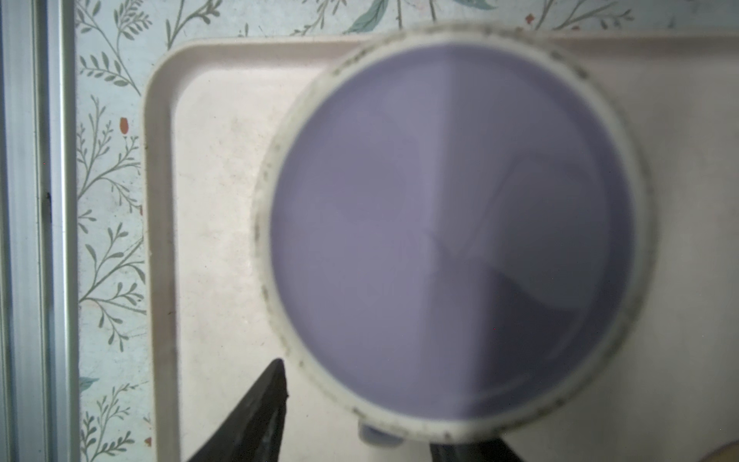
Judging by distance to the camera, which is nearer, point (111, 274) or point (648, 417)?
point (648, 417)

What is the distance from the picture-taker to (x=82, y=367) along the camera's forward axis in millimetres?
161

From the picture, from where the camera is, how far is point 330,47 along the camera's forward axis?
128mm

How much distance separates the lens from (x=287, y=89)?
131 mm

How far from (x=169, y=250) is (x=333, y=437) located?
13.3 cm

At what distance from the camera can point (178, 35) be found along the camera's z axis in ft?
0.45

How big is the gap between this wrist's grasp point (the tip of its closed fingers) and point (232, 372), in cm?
9.2

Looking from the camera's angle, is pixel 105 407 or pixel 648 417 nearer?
pixel 648 417

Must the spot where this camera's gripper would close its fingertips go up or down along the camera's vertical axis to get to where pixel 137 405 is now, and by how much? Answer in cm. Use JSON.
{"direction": "down", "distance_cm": 5.2}

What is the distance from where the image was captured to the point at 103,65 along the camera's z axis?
14.3 centimetres

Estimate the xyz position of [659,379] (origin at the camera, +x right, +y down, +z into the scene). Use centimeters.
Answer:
(14.5, 6.9, 12.5)

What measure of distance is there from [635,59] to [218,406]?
10.52 inches

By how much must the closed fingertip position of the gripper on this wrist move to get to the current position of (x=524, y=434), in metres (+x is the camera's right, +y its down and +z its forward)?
(0.085, 0.049, 0.038)

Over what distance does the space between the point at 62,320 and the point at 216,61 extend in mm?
174

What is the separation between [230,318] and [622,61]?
0.23m

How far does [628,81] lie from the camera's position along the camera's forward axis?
0.382 ft

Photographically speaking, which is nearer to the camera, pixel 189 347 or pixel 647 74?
pixel 647 74

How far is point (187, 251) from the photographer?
144 mm

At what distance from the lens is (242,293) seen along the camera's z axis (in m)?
0.14

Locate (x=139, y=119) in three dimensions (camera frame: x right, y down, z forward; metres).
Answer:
(-0.121, -0.055, 0.143)

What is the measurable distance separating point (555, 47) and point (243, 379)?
0.22 meters

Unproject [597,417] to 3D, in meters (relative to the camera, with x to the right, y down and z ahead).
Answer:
(0.120, 0.089, 0.129)

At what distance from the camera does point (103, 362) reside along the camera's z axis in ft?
0.52

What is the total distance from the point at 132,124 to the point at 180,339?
0.12m

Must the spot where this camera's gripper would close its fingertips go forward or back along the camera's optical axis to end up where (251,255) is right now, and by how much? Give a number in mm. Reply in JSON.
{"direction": "forward", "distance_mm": 45}
